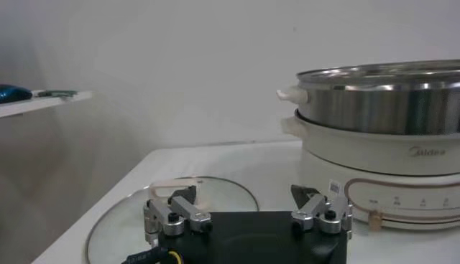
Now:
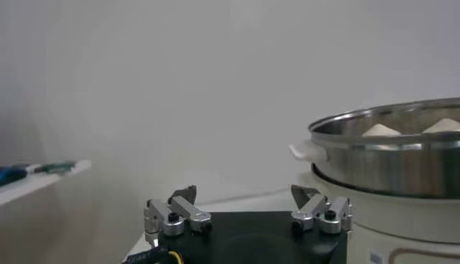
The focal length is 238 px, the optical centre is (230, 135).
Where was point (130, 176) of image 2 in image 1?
[129, 114]
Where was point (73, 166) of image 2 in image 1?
[75, 93]
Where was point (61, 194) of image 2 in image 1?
[63, 125]
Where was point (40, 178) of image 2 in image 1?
[44, 100]
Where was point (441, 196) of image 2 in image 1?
[400, 133]
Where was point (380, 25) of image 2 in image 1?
out of view
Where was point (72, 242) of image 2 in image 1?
[73, 171]
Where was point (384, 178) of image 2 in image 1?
[356, 116]
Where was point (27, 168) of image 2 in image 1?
[31, 92]
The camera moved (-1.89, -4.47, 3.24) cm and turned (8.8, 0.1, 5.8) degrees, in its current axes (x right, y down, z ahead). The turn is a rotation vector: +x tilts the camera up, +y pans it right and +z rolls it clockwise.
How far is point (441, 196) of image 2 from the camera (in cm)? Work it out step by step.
In image 1: (400, 133)
Lens distortion: small
Without the rotation = (400, 133) rotated by (-8.8, -0.1, -5.8) degrees = (401, 152)
Shift in y = 152 - 196 = -44 px
Pixels from centre = 152 - 135 = 17 px
Depth = (focal length × move down - pixels from centre × move ahead) / shift = (238 × (-4.47) - 17 × 3.24) / (-44) = (-1063.86 - 55.08) / (-44) = -1118.94 / (-44) = 25.4 cm
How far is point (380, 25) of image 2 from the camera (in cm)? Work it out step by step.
In image 1: out of view, so can't triangulate
Estimated depth ≈ 61.8 cm
